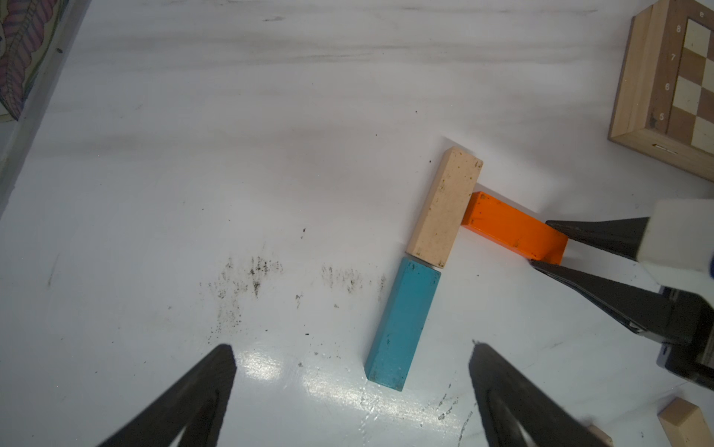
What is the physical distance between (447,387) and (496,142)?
0.655 ft

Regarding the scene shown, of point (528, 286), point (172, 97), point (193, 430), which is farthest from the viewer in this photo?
point (528, 286)

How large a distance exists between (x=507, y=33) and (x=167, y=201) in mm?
313

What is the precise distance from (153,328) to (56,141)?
14.1 cm

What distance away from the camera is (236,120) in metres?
0.193

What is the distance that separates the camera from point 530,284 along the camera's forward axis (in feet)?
0.720

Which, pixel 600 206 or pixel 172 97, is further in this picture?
pixel 600 206

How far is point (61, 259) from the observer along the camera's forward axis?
0.175 m

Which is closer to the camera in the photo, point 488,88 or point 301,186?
point 301,186

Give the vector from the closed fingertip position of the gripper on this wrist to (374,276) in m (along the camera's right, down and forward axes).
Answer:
(0.016, -0.006, 0.107)

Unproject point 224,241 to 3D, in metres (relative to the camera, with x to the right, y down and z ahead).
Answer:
(-0.097, 0.017, 0.189)

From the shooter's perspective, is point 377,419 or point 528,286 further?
point 528,286

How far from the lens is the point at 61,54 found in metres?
0.178

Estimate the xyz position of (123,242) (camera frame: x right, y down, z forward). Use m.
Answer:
(-0.166, 0.017, 0.180)

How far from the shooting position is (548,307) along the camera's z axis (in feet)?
0.726

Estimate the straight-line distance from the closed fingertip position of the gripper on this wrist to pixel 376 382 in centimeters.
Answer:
11.2

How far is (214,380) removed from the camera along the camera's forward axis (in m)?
0.082

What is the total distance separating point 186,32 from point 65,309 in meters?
0.205

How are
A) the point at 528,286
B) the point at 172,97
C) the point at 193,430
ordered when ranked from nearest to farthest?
the point at 193,430 → the point at 172,97 → the point at 528,286

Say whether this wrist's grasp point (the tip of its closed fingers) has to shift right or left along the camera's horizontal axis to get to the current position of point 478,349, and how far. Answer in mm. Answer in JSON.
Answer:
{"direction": "right", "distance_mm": 46}

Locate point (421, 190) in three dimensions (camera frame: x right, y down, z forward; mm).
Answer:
(56, -22, 210)

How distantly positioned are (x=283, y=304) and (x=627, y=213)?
0.322m

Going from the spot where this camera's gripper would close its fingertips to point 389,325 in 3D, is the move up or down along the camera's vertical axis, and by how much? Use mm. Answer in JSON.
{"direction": "down", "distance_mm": 25}

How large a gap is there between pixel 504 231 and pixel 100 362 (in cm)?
31.2

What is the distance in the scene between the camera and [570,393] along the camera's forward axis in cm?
22.1

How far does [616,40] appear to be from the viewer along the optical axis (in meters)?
0.240

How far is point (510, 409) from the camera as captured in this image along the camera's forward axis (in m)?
0.074
